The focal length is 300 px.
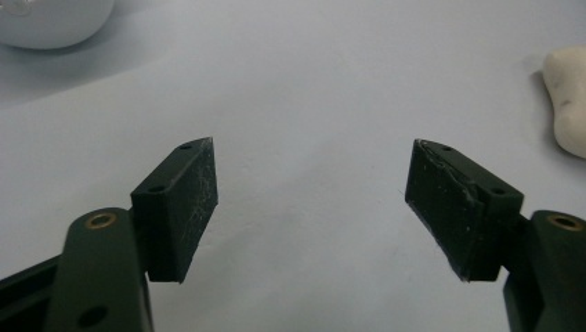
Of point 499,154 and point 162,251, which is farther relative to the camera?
point 499,154

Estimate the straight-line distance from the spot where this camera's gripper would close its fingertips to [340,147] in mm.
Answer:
73

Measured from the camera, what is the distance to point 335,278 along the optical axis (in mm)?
142

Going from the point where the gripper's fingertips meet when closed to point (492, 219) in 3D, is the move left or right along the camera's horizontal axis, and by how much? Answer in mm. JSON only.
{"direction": "right", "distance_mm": 44}

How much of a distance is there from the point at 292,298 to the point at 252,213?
0.143 ft

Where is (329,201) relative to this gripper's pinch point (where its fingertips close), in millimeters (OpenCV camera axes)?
(15, 23, 52)

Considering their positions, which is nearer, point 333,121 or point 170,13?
point 333,121

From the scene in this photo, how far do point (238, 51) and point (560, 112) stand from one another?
8.56 inches

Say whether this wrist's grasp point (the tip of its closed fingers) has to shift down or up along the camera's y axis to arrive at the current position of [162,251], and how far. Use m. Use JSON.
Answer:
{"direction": "down", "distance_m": 0.026}

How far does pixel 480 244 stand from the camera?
2.96 inches

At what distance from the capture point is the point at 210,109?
0.571 ft

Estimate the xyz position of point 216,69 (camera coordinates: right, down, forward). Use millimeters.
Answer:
(-48, -61, 188)

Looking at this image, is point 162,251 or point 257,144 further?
point 257,144

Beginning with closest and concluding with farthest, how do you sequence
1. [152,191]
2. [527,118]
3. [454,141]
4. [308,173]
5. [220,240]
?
1. [152,191]
2. [220,240]
3. [308,173]
4. [454,141]
5. [527,118]

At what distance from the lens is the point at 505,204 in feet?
0.236

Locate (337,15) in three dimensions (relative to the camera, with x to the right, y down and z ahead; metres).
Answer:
(0.035, -0.117, 0.233)

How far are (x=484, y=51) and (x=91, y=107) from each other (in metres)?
0.282

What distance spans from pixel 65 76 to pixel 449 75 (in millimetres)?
251

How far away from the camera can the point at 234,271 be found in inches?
5.37

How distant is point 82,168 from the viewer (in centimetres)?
14.7

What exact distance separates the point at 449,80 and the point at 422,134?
60mm

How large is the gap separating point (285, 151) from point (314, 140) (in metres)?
0.019

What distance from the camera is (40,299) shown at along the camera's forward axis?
6.2cm

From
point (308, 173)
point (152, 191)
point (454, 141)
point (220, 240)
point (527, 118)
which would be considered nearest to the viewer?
point (152, 191)

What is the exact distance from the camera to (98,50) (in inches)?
7.12

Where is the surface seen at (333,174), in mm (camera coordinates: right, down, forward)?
(23, 5, 167)

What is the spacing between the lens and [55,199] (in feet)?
0.453
